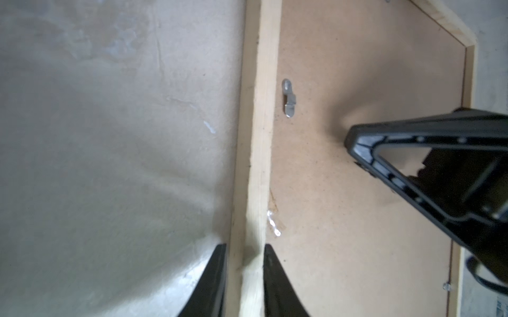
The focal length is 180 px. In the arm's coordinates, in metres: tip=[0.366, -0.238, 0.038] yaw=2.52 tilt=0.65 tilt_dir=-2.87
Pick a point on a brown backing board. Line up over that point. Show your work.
Brown backing board: at (371, 62)
Spot straight below the gripper: (242, 255)
Offset right in the image ≈ 0.130 m
Offset up in the image ≈ 0.128 m
Image right, in the arm's axes = (cos(yaw), sin(yaw)) = (cos(2.52), sin(2.52)) = (-0.813, 0.582)
Image up, in the arm's axes = (-sin(yaw), cos(yaw)) = (-0.582, -0.813)
Move = offset right × image right + offset up × image up = 0.130 × (-0.813, 0.582) + 0.128 × (-0.582, -0.813) = (-0.180, -0.028) m
New position = tip + move = (0.366, -0.238) + (-0.180, -0.028) = (0.186, -0.266) m
Length of the move = √((-0.180)² + (-0.028)²) = 0.182 m
Lined up before moving (within 0.02 m)? 0.182 ≥ 0.02, so no
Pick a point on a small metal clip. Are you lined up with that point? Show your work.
Small metal clip: at (290, 105)
Spot straight below the gripper: (242, 255)
Offset right in the image ≈ 0.039 m
Offset up in the image ≈ 0.082 m
Image right, in the arm's axes = (cos(yaw), sin(yaw)) = (cos(2.52), sin(2.52)) = (-0.813, 0.582)
Image up, in the arm's axes = (-sin(yaw), cos(yaw)) = (-0.582, -0.813)
Move = offset right × image right + offset up × image up = 0.039 × (-0.813, 0.582) + 0.082 × (-0.582, -0.813) = (-0.079, -0.044) m
New position = tip + move = (0.366, -0.238) + (-0.079, -0.044) = (0.287, -0.282) m
Length of the move = √((-0.079)² + (-0.044)²) = 0.090 m
Lined up (within 0.02 m)? 0.090 ≥ 0.02, so no
